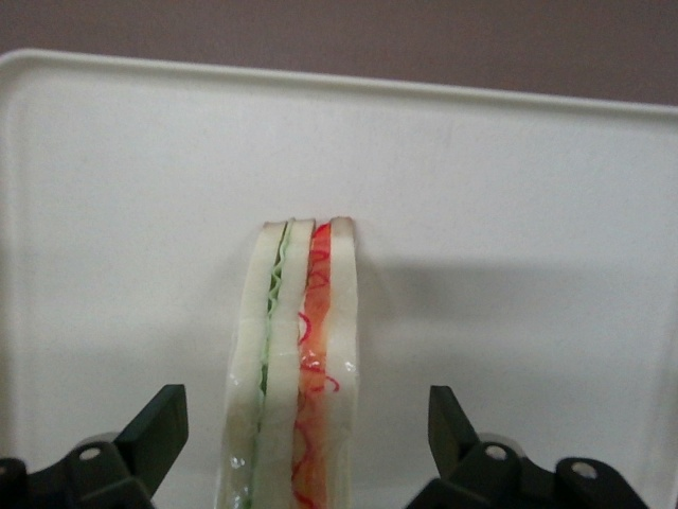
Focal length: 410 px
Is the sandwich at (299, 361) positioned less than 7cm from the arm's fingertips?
Yes.

